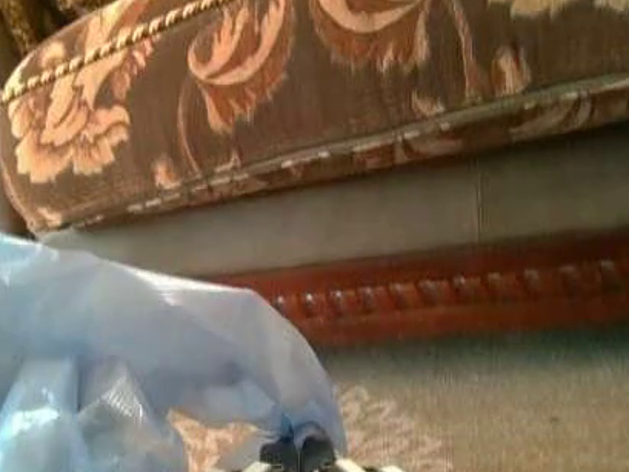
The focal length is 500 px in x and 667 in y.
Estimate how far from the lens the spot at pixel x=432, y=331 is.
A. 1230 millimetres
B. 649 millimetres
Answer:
B. 649 millimetres
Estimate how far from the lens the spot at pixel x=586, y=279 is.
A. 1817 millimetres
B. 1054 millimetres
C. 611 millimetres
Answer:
C. 611 millimetres
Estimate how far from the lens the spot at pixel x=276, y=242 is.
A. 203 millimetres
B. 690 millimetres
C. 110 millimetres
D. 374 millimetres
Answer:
B. 690 millimetres
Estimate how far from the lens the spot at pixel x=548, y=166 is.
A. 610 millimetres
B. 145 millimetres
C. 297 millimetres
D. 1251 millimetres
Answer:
A. 610 millimetres
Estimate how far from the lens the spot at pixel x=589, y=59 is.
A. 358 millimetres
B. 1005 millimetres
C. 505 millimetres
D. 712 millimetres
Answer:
C. 505 millimetres
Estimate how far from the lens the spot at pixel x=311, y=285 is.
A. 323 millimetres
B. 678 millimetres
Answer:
B. 678 millimetres
